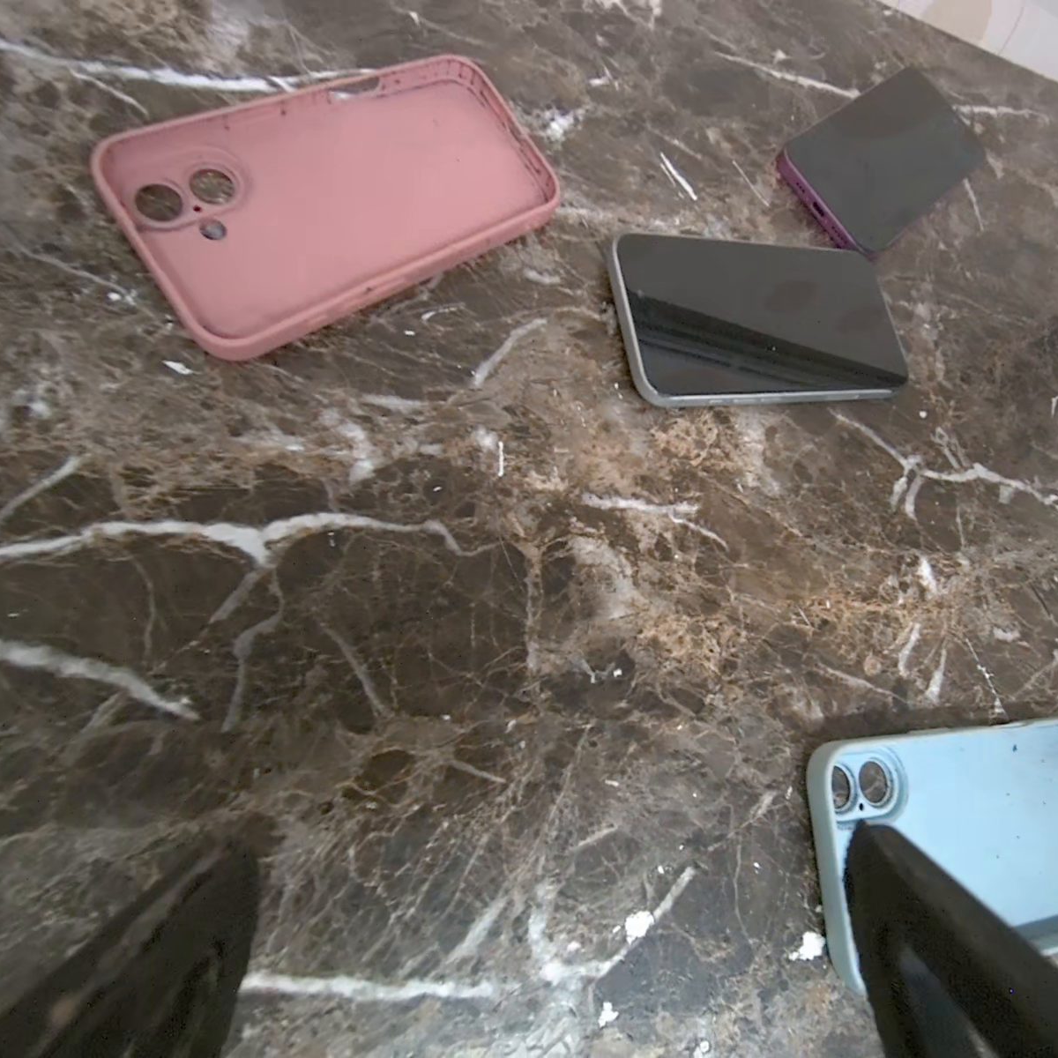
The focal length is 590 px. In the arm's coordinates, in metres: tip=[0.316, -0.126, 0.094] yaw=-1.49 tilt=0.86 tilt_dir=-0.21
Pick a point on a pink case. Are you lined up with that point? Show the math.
Pink case: at (386, 170)
Where the gripper would land, going straight down: (452, 820)
Gap right in the picture ~ -0.037 m
Gap up in the picture ~ 0.211 m
Picture right, in the arm's axes = (cos(yaw), sin(yaw)) = (cos(-1.49), sin(-1.49)) = (0.081, -0.997)
Picture up, in the arm's axes = (-sin(yaw), cos(yaw)) = (0.997, 0.081)
Move = gap right * picture right + gap up * picture up = -0.037 * (0.081, -0.997) + 0.211 * (0.997, 0.081) = (0.207, 0.054) m
Target = tip + move = (0.316, -0.126) + (0.207, 0.054) = (0.523, -0.072) m
Length of the move = sqrt(0.207**2 + 0.054**2) = 0.214 m
Lined up (within 0.02 m)? 0.214 >= 0.02, so no
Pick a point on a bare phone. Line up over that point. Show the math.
Bare phone: at (745, 321)
Where the gripper would land, going straight down: (452, 820)
Gap right in the picture ~ 0.112 m
Gap up in the picture ~ 0.178 m
Picture right, in the arm's axes = (cos(yaw), sin(yaw)) = (cos(-1.49), sin(-1.49)) = (0.081, -0.997)
Picture up, in the arm's axes = (-sin(yaw), cos(yaw)) = (0.997, 0.081)
Move = gap right * picture right + gap up * picture up = 0.112 * (0.081, -0.997) + 0.178 * (0.997, 0.081) = (0.187, -0.097) m
Target = tip + move = (0.316, -0.126) + (0.187, -0.097) = (0.503, -0.223) m
Length of the move = sqrt(0.187**2 + (-0.097)**2) = 0.211 m
Lined up already (within 0.02 m)? 0.211 >= 0.02, so no
